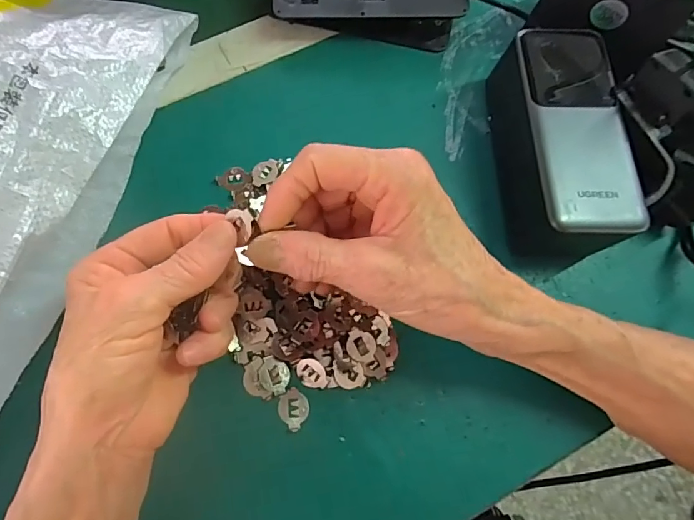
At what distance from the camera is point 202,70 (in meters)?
0.308

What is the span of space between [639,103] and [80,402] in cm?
32.3

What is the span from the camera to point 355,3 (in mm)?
311

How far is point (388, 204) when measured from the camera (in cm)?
20.1

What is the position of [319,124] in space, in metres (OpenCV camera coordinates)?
(-0.020, -0.093, 0.314)

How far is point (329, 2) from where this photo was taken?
1.010 feet

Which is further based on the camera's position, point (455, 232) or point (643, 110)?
point (643, 110)

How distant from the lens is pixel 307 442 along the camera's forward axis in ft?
0.848

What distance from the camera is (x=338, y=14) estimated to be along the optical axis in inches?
12.16

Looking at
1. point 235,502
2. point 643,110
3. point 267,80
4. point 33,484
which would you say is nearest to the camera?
point 33,484

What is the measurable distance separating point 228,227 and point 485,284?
0.113 meters

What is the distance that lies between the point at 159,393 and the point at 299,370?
8.5 cm

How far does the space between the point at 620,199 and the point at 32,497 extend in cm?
29.7

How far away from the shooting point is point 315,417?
0.262m

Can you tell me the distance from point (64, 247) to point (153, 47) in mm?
131

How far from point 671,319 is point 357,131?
0.724 feet

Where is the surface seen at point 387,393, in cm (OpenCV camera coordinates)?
(2.0, 7.2, 27.0)

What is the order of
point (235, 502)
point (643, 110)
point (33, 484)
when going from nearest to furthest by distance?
point (33, 484)
point (235, 502)
point (643, 110)

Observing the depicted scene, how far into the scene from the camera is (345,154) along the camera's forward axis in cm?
20.2

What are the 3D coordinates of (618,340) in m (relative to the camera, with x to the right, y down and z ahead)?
(0.117, 0.034, 0.227)

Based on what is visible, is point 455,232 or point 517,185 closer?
point 455,232

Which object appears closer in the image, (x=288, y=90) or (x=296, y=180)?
(x=296, y=180)

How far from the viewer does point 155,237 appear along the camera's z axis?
0.706ft
